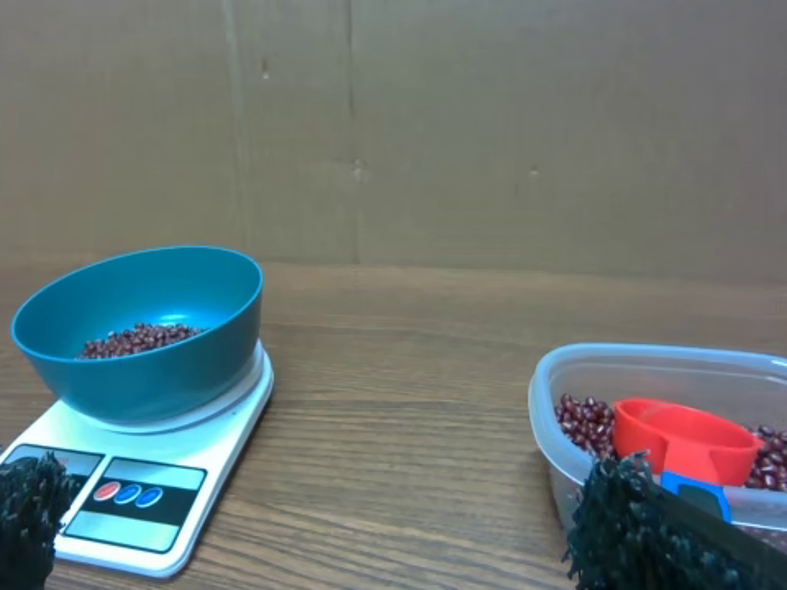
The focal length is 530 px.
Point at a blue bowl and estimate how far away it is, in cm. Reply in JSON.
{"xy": [191, 285], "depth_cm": 44.5}
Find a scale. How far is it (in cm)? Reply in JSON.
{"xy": [154, 467], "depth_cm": 32.9}
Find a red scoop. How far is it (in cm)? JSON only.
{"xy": [700, 448], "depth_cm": 24.3}
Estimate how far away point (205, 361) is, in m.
0.321
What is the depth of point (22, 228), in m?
0.779
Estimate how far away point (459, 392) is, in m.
0.410
